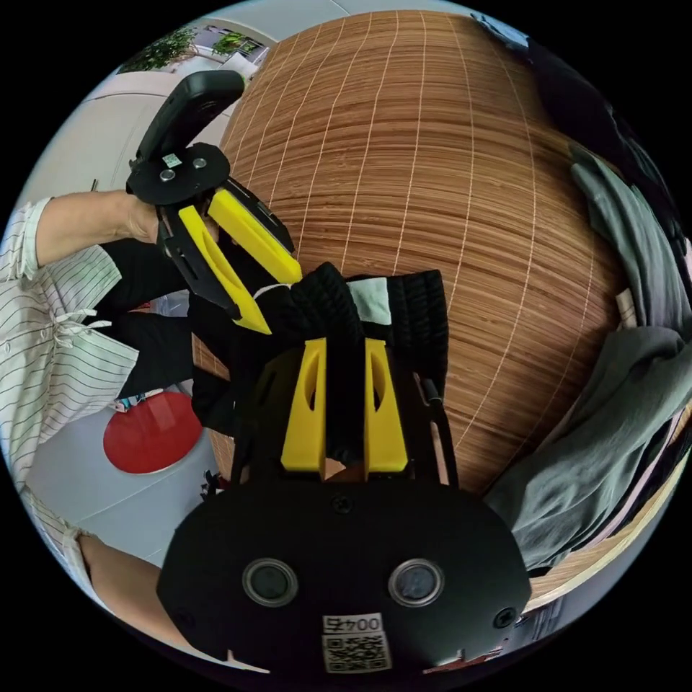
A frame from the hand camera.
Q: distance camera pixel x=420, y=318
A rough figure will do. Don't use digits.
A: Eighteen centimetres
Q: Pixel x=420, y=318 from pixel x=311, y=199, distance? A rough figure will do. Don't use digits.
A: Twenty centimetres
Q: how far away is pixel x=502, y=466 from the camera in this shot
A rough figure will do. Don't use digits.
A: Eighteen centimetres
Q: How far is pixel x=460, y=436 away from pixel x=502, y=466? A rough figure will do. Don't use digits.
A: Eight centimetres
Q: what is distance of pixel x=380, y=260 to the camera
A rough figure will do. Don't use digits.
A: Twenty centimetres
